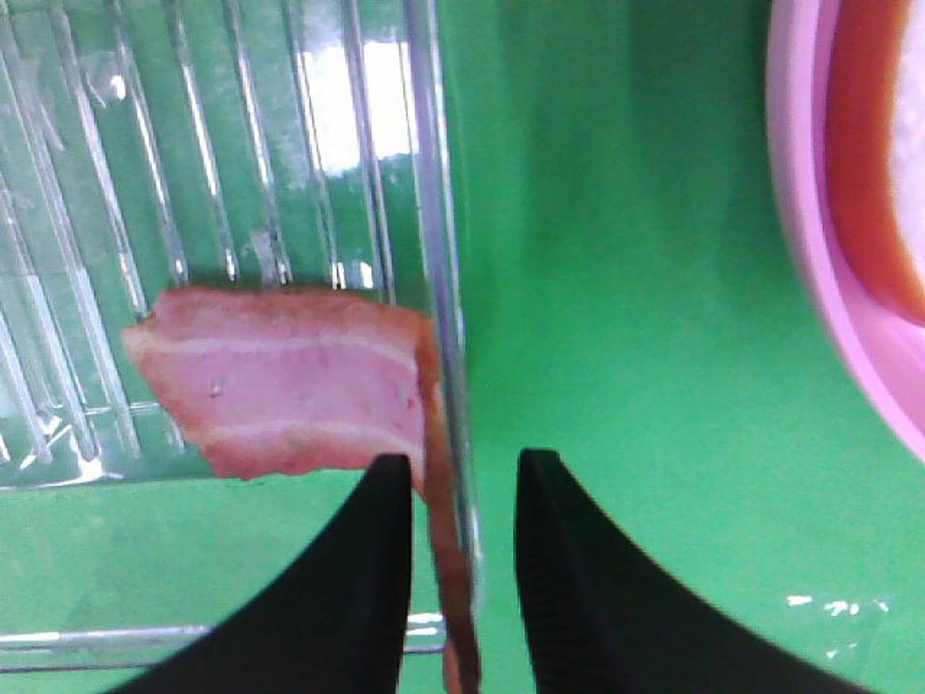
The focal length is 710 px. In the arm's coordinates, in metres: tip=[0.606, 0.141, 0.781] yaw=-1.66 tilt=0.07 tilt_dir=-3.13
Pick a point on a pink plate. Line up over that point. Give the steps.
Pink plate: at (882, 346)
Spot straight below the gripper: (455, 366)
Offset right in the image ≈ 0.084 m
Offset up in the image ≈ 0.017 m
Image right, in the arm's axes = (cos(yaw), sin(yaw)) = (cos(-1.66), sin(-1.66)) = (-0.089, -0.996)
Image up, in the arm's axes = (-sin(yaw), cos(yaw)) = (0.996, -0.089)
Move = offset right * image right + offset up * image up = 0.084 * (-0.089, -0.996) + 0.017 * (0.996, -0.089) = (0.009, -0.085) m
New position = tip + move = (0.606, 0.141) + (0.009, -0.085) = (0.615, 0.056) m
Distance to move = sqrt(0.009^2 + (-0.085)^2) = 0.085 m
Lined up already (within 0.02 m)? 0.085 >= 0.02, so no
